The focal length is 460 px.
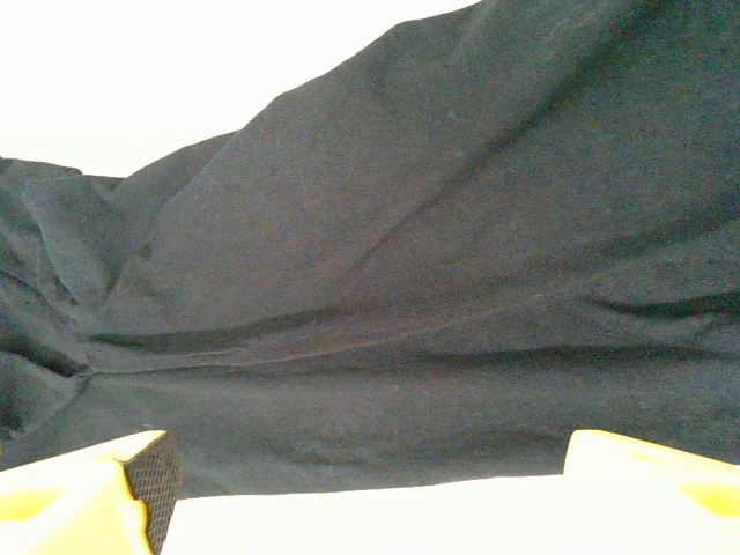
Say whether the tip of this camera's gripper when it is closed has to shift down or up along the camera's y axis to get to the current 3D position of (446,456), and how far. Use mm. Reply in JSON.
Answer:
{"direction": "down", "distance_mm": 47}

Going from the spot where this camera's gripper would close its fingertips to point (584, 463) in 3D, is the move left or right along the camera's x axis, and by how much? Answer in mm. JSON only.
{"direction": "right", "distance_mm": 41}

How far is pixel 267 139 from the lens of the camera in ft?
0.800

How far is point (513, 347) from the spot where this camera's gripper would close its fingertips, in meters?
0.120

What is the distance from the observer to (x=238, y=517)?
0.937 feet

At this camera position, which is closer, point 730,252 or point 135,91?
point 730,252

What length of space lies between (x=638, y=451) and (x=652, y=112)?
0.448 feet

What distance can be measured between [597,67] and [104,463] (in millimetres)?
197

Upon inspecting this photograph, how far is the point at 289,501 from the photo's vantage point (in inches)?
10.41

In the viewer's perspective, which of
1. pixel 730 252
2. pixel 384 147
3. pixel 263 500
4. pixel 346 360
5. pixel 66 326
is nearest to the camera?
pixel 730 252

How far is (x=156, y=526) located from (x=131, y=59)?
0.297 m

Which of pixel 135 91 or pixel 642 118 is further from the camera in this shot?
pixel 135 91

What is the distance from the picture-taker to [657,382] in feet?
0.567

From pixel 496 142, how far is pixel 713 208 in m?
0.082

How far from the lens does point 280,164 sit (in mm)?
242

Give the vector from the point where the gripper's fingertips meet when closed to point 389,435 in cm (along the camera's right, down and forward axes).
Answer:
(0.9, 4.2, 13.6)

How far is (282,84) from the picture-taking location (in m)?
0.237

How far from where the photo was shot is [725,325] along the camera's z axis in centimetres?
16.1

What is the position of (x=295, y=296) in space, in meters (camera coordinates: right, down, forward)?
(-0.040, 0.008, 0.246)

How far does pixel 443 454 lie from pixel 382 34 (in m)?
0.200

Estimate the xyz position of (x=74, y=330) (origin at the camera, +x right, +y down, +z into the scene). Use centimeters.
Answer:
(-21.5, 3.5, 32.7)

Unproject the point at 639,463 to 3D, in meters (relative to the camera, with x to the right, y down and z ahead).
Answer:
(0.045, 0.030, 0.074)

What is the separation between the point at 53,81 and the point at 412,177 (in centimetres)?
29.1

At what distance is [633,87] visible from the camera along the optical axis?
0.546 ft

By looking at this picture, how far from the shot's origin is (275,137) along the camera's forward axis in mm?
241

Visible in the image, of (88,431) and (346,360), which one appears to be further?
(88,431)

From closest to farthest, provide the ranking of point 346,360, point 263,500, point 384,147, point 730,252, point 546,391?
point 730,252
point 546,391
point 384,147
point 346,360
point 263,500
